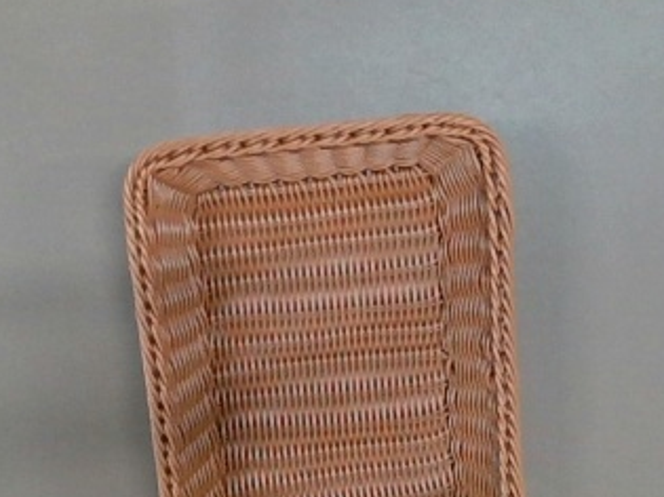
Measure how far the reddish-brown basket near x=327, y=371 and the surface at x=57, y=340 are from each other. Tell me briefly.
Straight line: 20.0cm.
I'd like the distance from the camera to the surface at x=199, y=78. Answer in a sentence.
I'd estimate 57.5cm.
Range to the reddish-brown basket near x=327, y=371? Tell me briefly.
59.3cm or so.
